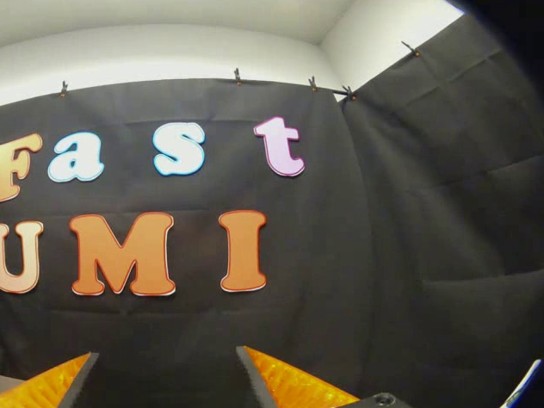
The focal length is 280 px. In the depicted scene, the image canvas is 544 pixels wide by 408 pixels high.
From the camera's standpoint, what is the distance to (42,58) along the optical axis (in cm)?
131.1

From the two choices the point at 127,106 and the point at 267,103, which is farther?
the point at 267,103

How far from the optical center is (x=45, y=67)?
129.4cm

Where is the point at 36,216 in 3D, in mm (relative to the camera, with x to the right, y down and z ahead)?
(-884, 25, 805)

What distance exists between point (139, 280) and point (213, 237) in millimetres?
320

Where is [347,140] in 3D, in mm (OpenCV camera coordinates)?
(389, -353, 1332)

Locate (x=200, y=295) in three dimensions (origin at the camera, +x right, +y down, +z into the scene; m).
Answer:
(-0.237, 0.364, 0.905)

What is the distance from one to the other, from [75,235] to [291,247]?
2.672 feet

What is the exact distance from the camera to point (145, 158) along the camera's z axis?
101.4 cm

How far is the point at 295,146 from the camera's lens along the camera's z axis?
1.237 metres

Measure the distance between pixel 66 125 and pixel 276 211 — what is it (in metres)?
1.013

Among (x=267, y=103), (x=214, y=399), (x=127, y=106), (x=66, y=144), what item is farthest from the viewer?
(x=267, y=103)

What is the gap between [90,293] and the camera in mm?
791

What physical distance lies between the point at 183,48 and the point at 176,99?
3.022 ft

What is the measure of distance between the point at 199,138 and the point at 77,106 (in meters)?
0.627

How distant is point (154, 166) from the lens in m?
1.012

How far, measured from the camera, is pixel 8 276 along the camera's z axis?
70.1 cm

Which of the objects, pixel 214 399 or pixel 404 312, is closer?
pixel 214 399

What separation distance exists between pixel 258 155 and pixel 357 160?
499mm

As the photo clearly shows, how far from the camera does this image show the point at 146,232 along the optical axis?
90.7 cm

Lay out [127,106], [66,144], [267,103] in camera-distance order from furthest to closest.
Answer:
[267,103] → [127,106] → [66,144]

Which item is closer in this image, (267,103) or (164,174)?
(164,174)

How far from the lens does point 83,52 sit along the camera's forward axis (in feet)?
4.699
